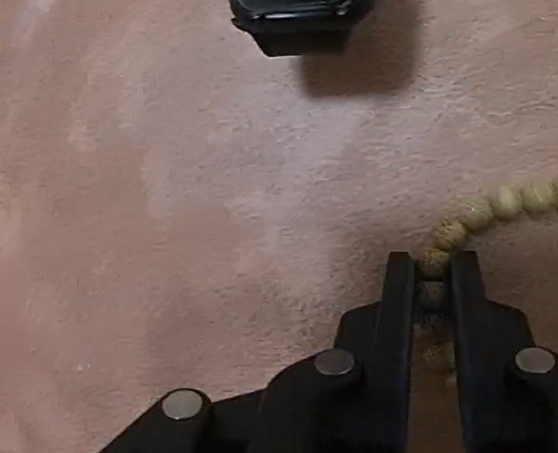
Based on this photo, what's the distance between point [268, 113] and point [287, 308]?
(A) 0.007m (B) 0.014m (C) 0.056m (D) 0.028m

C

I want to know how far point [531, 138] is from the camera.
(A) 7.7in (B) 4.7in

B

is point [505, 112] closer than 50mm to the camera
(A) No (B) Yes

A

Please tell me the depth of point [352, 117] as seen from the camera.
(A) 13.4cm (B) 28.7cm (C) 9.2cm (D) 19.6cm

A

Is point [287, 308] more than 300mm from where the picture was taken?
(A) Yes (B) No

B

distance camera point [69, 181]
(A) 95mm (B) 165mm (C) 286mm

B

